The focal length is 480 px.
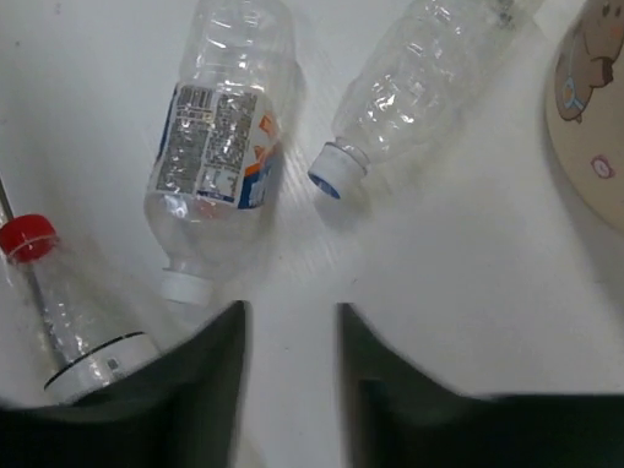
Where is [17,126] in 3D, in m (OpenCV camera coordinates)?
(-0.214, -0.078, 0.348)

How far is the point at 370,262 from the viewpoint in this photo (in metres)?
0.321

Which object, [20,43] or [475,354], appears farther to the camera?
[20,43]

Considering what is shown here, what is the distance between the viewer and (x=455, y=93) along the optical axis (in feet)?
1.132

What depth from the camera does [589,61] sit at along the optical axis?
26.6 cm

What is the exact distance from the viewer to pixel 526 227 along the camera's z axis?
323 millimetres

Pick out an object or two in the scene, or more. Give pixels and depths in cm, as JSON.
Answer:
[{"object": "blue cap", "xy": [337, 170], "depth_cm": 29.3}, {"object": "red-capped bottle", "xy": [68, 316], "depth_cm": 31.7}, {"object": "blue-white label", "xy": [220, 158], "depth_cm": 27.2}]

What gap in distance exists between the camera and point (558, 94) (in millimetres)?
305

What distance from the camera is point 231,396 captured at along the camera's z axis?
12.7 cm

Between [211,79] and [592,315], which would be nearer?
[211,79]

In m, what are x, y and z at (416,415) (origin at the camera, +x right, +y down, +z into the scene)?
(0.014, 0.025, 0.065)

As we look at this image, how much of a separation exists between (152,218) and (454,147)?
206 mm

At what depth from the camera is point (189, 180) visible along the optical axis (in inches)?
10.59

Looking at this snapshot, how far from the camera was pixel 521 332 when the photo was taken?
30.8cm

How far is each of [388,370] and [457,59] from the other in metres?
0.315

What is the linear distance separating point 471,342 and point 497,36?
0.727 ft

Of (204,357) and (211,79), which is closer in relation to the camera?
(204,357)

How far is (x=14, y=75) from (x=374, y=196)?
281 mm
